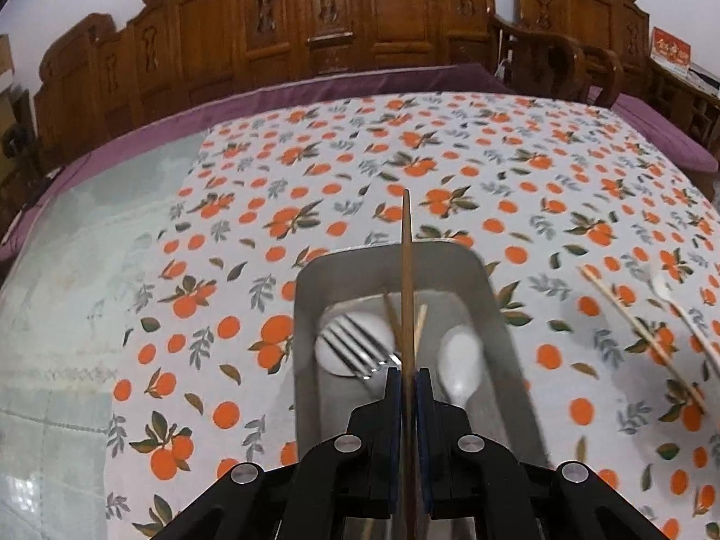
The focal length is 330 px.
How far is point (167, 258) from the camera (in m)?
0.289
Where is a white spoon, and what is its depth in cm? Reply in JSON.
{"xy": [461, 355], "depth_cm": 21.4}
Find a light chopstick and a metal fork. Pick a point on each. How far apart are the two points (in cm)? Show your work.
Light chopstick: at (649, 337), depth ≈ 23.7 cm
Metal fork: at (355, 350), depth ≈ 20.7 cm
Gap across the image ≈ 24.6 cm
Depth gap = 23.7 - 20.7 = 3.0 cm
Straight-line distance = sqrt(gap across the image^2 + depth gap^2) = sqrt(24.6^2 + 3.0^2) = 24.8 cm
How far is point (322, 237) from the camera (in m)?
0.302
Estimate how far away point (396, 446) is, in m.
0.082
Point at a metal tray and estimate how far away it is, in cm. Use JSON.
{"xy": [355, 274], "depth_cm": 23.5}
